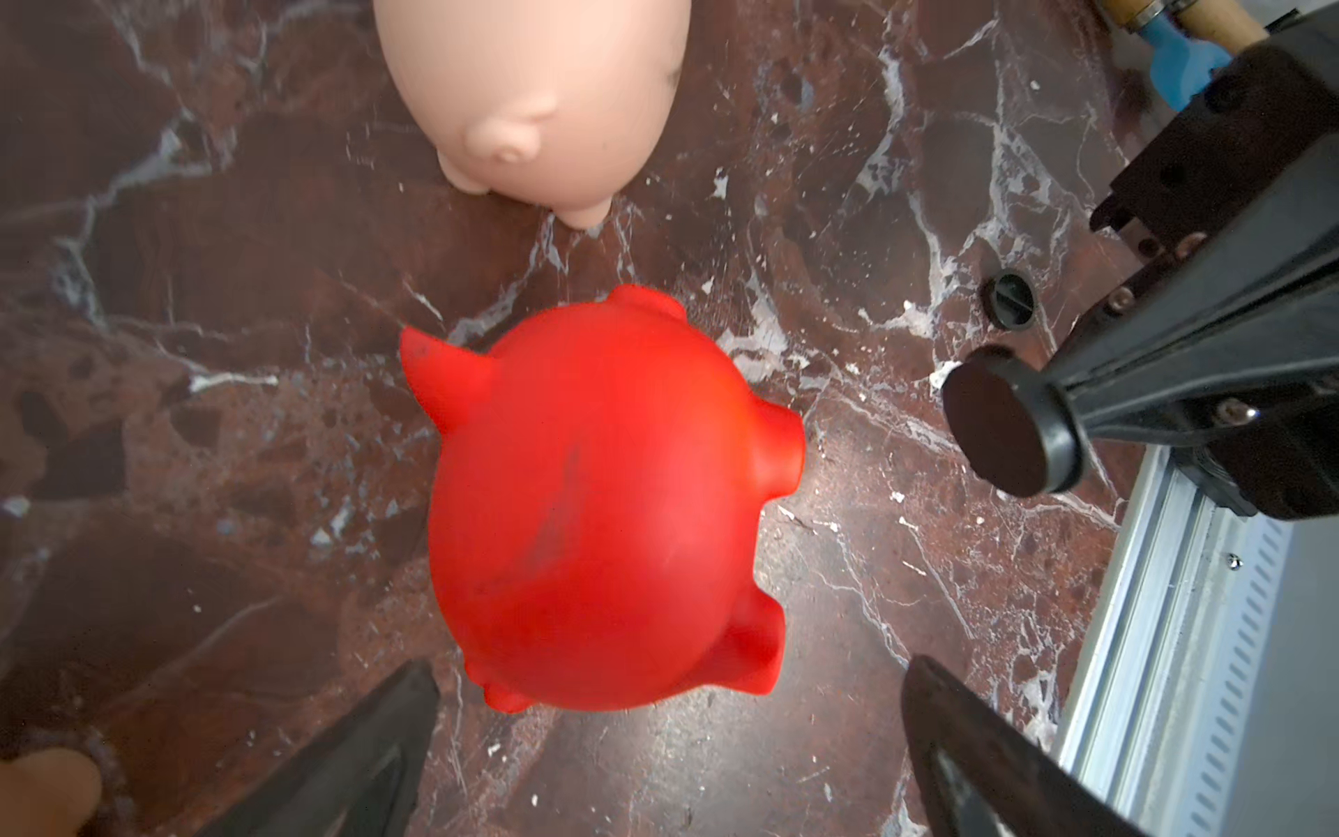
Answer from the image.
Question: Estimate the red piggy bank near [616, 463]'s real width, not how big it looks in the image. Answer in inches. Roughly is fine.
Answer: 4 in wide.

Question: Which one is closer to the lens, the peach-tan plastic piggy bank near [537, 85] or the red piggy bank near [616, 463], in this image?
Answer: The red piggy bank, I think.

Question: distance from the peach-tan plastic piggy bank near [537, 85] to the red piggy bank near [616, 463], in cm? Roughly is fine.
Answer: approx 10 cm

